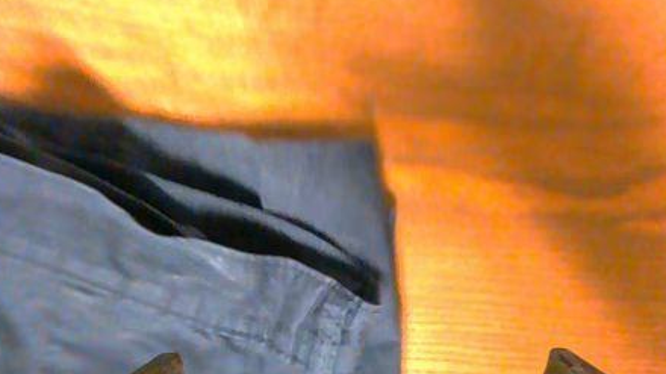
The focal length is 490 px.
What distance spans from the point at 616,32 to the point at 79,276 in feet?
0.990

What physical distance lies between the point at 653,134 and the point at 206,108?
0.234 meters

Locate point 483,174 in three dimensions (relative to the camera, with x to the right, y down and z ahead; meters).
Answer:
(0.078, -0.006, 0.249)

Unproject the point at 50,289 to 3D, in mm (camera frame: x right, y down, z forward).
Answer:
(-132, 49, 235)

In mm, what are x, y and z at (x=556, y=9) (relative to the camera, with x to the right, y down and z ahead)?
(120, -95, 260)

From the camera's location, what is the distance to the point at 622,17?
261 millimetres

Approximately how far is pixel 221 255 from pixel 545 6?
21.2 centimetres

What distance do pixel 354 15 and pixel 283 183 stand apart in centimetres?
9.4

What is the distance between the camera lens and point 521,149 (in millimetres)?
251

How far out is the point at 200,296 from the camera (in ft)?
0.774

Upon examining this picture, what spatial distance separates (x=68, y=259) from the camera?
23.7 cm

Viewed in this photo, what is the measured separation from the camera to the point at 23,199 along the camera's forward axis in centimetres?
23.7

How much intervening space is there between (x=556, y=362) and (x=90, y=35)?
25.1 cm

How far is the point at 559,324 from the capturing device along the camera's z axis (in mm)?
242

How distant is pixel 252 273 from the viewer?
23.6cm

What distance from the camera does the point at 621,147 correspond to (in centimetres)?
25.3

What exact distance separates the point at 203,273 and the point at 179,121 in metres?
0.075

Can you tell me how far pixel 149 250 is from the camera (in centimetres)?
23.7
